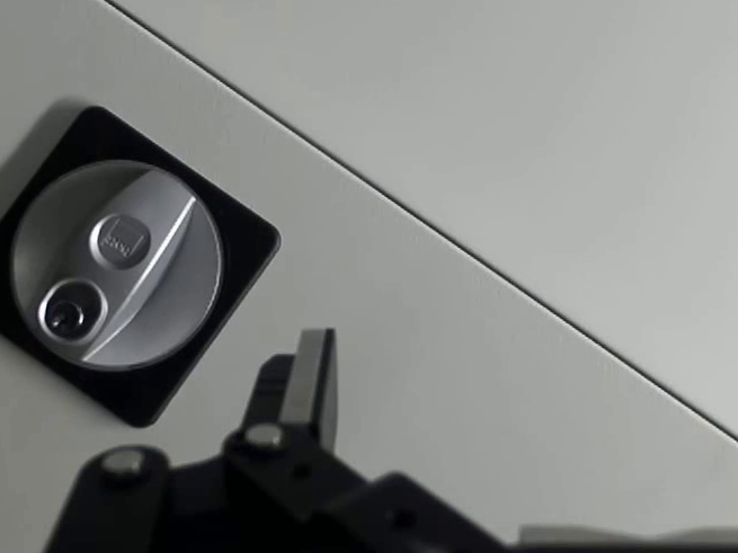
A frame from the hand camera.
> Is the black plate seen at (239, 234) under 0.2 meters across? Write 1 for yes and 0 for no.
1
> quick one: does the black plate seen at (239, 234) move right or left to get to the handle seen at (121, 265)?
Left.
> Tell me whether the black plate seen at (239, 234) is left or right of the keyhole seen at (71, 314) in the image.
Right.
